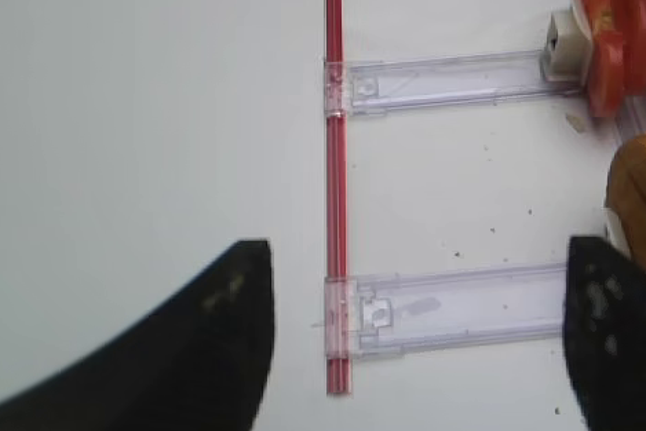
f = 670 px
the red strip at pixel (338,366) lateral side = Left
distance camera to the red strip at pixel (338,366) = 0.319 m
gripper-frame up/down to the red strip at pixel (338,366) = 0.151 m down
